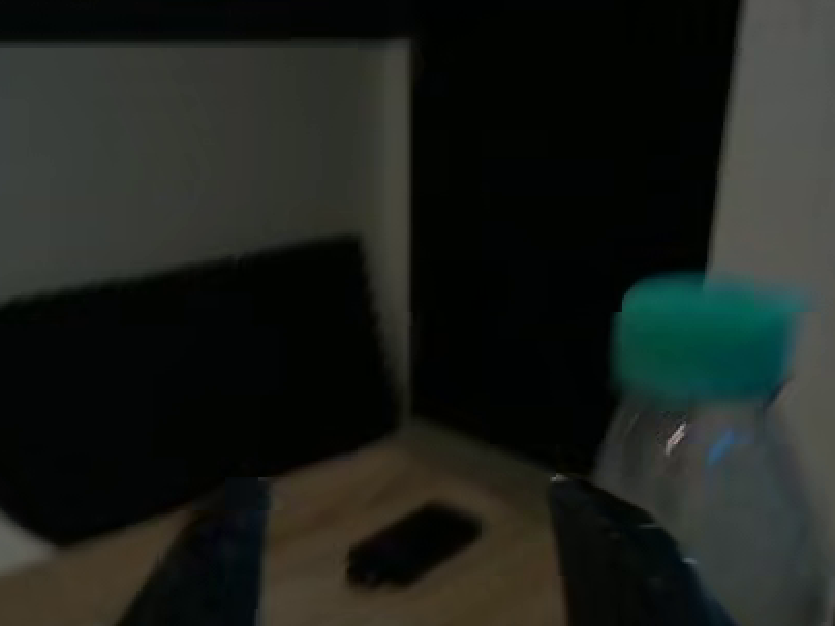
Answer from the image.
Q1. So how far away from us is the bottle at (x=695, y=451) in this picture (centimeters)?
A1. about 15.2 centimeters

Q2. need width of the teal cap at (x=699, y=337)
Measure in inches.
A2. about 1.2 inches

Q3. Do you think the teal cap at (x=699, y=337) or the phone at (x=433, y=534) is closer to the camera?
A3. the teal cap

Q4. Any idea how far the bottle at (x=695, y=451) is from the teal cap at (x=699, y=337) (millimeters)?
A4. about 21 millimeters

